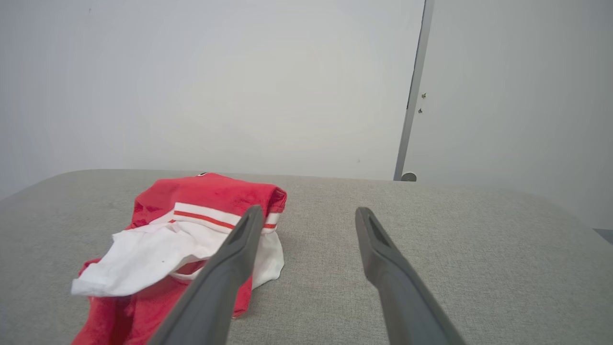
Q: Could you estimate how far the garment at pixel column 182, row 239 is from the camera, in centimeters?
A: ~18.8 cm.
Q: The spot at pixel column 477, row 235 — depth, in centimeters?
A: ~30.2 cm.
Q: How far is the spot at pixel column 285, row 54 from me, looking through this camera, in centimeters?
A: ~54.3 cm.
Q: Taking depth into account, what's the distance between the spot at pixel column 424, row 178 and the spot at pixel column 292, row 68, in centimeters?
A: ~48.3 cm.
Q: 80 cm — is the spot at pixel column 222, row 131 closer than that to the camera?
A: Yes.
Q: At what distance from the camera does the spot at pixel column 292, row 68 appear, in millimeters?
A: ~556 mm.
